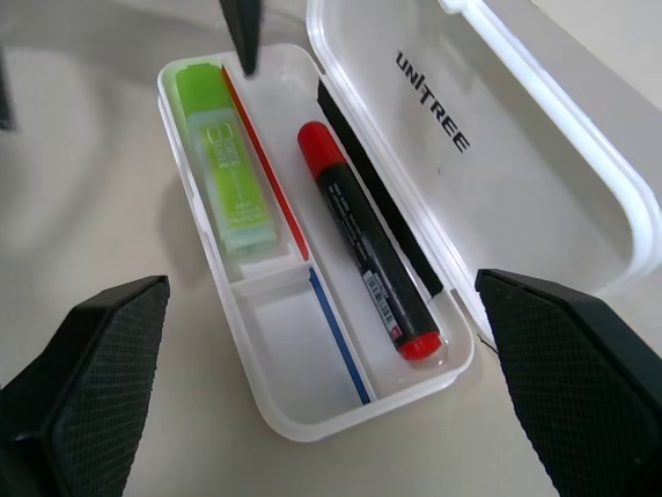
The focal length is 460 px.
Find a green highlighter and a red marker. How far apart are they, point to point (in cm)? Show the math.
Green highlighter: pixel (243, 221), depth ≈ 19.9 cm
Red marker: pixel (405, 316), depth ≈ 18.1 cm
Gap across the image ≈ 7.7 cm
Depth gap = 19.9 - 18.1 = 1.8 cm
Total distance = sqrt(gap across the image^2 + depth gap^2) = sqrt(7.7^2 + 1.8^2) = 7.9 cm
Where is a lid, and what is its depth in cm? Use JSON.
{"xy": [501, 175], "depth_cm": 14.9}
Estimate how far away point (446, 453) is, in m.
0.178
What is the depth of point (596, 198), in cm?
11.4
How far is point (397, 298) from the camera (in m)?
0.185
